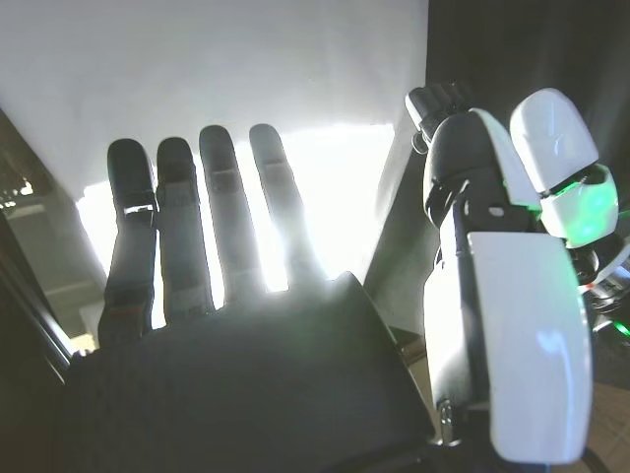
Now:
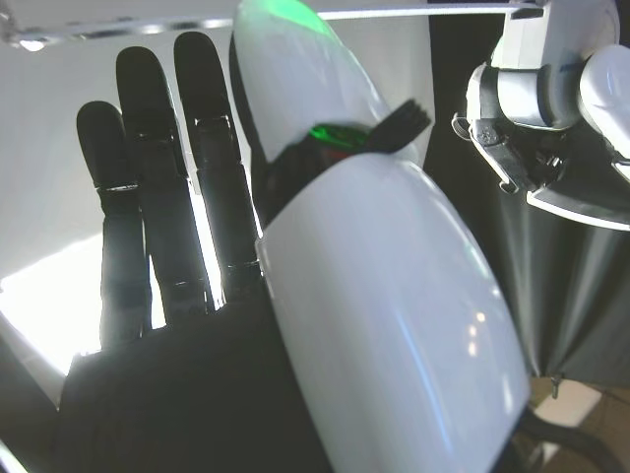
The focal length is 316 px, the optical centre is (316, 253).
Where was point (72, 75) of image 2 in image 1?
[151, 56]
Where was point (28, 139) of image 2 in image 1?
[113, 96]
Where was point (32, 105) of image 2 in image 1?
[121, 73]
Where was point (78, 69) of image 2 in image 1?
[155, 52]
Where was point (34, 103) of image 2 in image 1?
[122, 72]
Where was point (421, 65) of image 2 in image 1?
[413, 82]
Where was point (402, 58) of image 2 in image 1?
[397, 75]
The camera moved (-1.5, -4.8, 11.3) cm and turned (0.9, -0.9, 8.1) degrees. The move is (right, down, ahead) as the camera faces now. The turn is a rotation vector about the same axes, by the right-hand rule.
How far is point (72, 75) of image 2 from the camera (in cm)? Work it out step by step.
Same point in image 1: (151, 56)
Lens distortion: too large to triangulate
Estimated depth ≈ 24.5 cm
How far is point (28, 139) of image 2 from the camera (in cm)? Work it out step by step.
Same point in image 1: (113, 96)
Lens distortion: too large to triangulate
Estimated depth ≈ 24.3 cm
